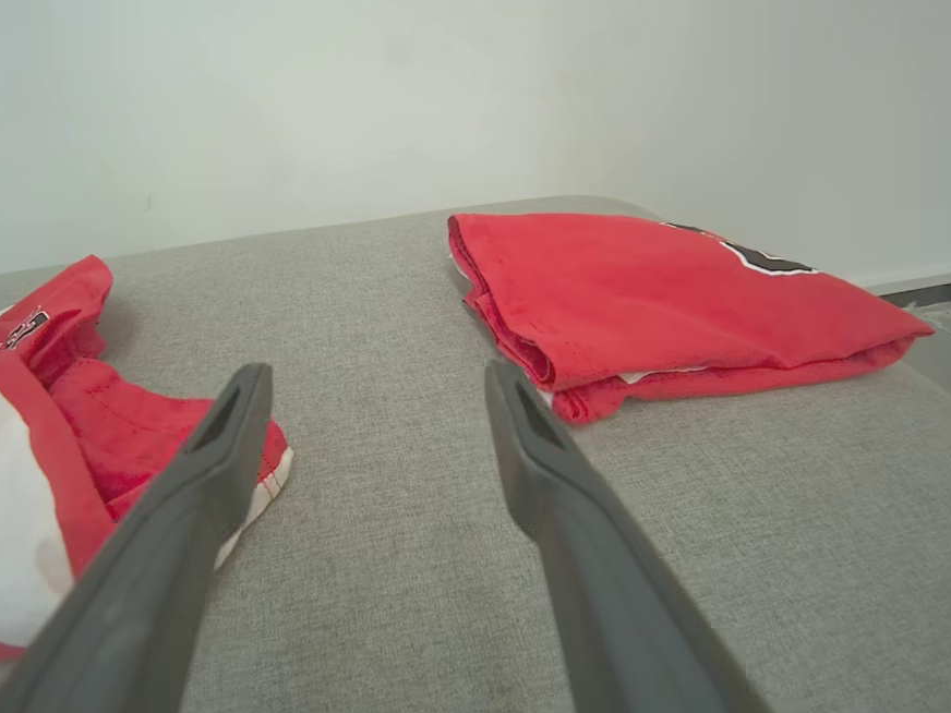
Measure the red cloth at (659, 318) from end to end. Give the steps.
True size ≈ 22.4 cm
Edge pixels: (483, 318), (917, 318)
Size in the image = 917 - 483 = 434 px
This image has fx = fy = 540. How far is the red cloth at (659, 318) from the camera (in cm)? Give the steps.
Depth = focal length * true size / size in the image = 540 * 22.4 / 434 = 27.9 cm
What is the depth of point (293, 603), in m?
0.19
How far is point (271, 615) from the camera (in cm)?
18.3
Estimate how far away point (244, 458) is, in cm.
9.2
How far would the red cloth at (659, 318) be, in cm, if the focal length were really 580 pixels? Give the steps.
Depth = focal length * true size / size in the image = 580 * 22.4 / 434 = 29.9 cm
